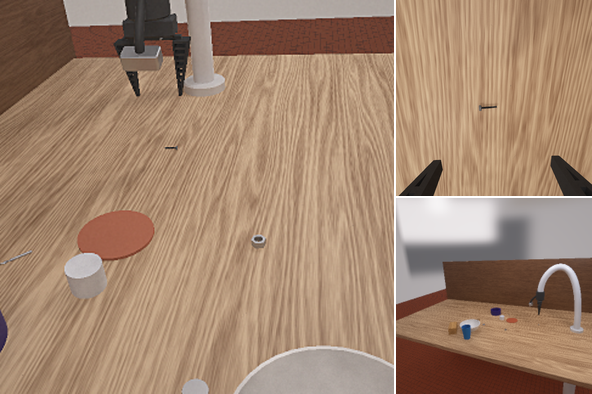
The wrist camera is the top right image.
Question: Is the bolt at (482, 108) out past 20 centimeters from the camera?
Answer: no

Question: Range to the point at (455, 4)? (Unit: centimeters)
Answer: The point at (455, 4) sits about 14.4 centimeters away.

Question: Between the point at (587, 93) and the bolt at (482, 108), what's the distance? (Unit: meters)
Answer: Roughly 0.132 meters in a straight line.

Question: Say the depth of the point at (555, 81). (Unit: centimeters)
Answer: 17.0 centimeters or so.

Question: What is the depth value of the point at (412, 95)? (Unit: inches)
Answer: That's 6.8 inches.

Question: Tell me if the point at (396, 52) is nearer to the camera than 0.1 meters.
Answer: no

